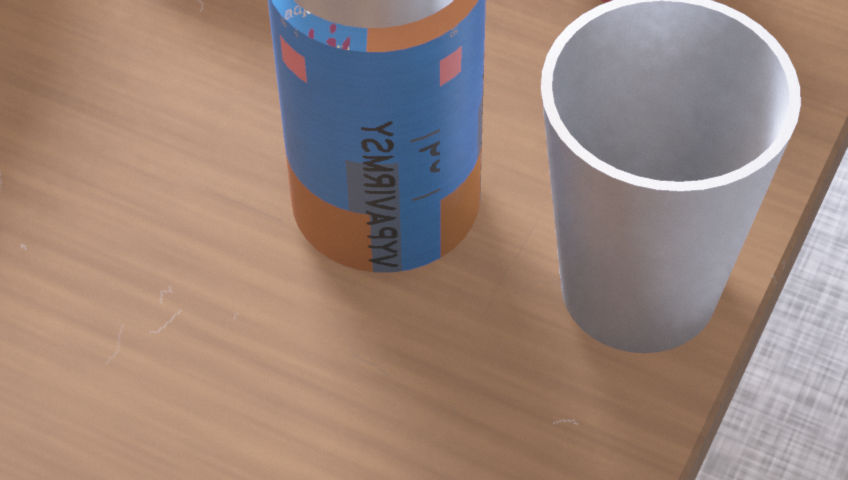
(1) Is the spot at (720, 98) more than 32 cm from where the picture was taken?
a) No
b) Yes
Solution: b
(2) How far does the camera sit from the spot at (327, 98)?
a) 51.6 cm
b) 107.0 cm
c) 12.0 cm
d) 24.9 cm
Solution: a
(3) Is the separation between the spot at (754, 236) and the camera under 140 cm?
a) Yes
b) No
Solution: a
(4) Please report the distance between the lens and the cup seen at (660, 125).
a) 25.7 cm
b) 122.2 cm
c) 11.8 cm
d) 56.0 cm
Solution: d
